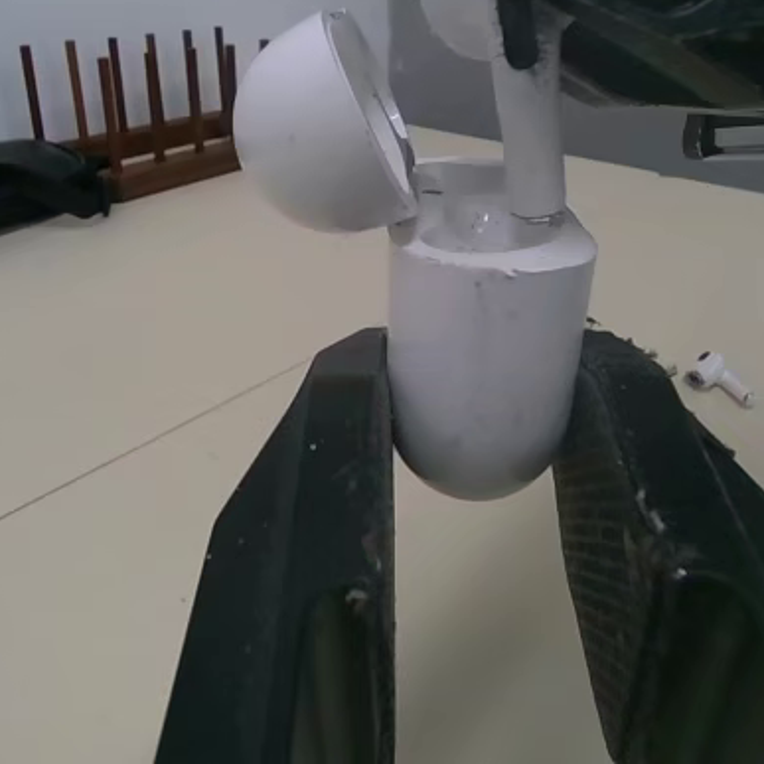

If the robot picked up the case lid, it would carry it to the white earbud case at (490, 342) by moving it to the right in the frame.
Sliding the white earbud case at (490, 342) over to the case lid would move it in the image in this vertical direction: up.
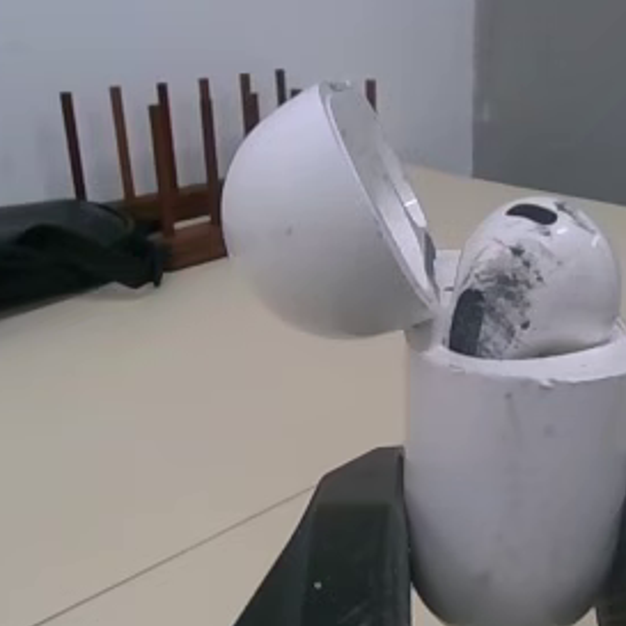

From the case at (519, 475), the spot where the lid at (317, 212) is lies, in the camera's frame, 0.6 inches to the left, 0.8 inches up and 0.2 inches back.
